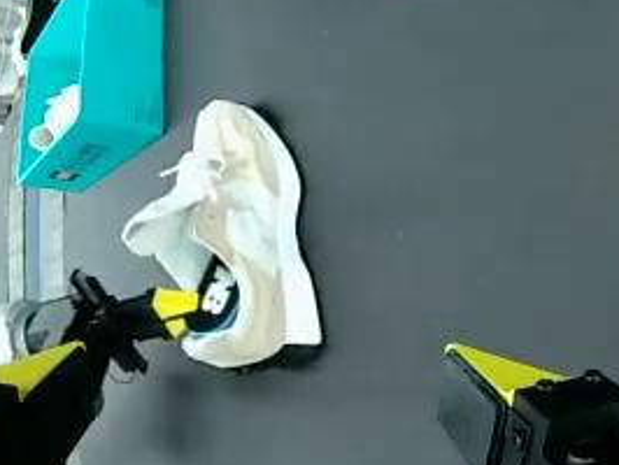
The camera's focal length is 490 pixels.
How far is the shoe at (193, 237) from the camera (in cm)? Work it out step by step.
Physical size ≈ 15.7 cm
Edge pixels: (129, 247), (293, 224)
Size in pixels = √((293 - 129)² + (247 - 224)²) = 166 px
Distance from the camera = focal length · physical size / size in pixels = 490 · 15.7 / 166 = 46.3 cm
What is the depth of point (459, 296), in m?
0.349
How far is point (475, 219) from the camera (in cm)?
34.7
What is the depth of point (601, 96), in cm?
27.9
